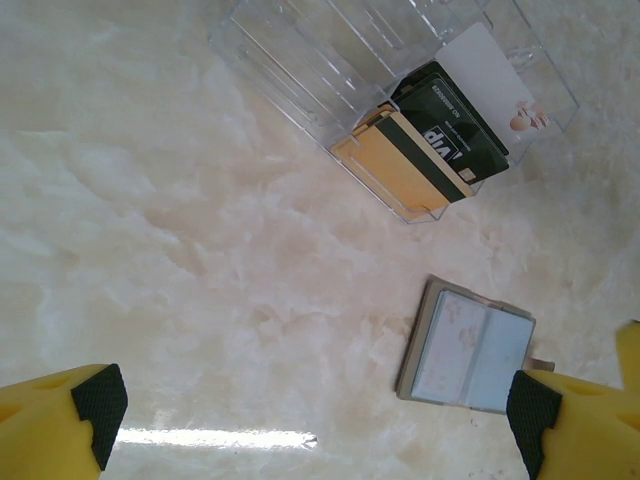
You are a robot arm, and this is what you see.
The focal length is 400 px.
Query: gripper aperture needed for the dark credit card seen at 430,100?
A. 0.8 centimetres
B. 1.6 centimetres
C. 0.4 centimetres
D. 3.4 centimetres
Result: D
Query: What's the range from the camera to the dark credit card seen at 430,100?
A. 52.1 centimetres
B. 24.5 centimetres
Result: B
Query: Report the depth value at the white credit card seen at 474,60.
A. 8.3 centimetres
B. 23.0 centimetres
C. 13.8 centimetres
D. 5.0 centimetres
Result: B
